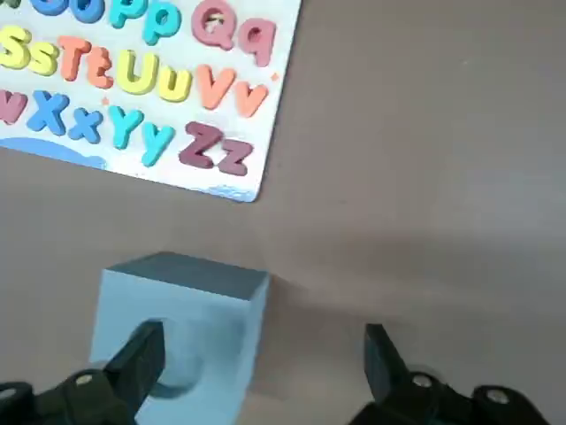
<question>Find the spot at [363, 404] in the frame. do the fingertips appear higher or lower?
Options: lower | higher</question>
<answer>higher</answer>
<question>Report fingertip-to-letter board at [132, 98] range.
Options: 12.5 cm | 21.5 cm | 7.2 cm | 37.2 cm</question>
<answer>21.5 cm</answer>
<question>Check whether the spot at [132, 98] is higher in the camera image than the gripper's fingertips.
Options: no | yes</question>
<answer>yes</answer>
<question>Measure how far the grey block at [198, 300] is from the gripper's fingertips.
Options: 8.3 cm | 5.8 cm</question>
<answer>5.8 cm</answer>
